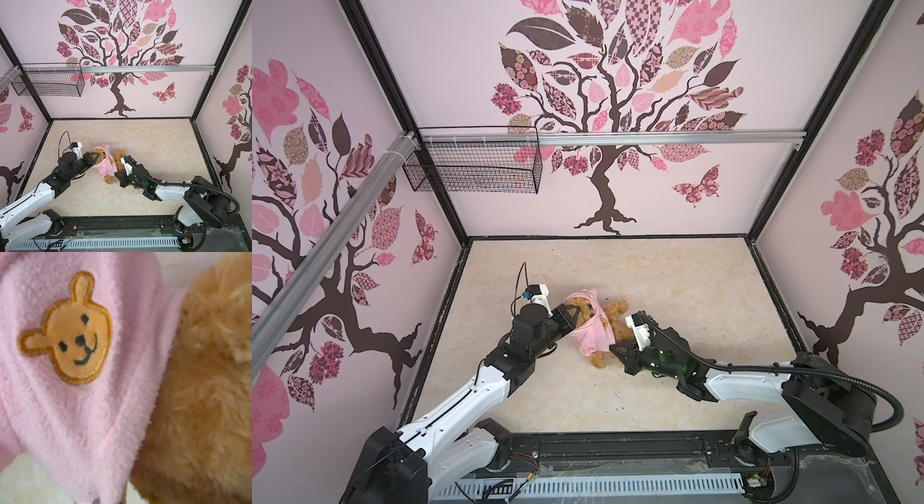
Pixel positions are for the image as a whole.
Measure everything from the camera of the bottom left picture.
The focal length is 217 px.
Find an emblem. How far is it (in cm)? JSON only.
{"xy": [70, 335], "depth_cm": 8.2}
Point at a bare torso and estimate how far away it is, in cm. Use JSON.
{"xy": [242, 419], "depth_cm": 8.0}
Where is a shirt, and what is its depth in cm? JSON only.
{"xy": [56, 408], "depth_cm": 8.3}
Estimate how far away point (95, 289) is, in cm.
8.1
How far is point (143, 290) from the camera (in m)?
0.083
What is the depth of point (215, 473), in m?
0.086
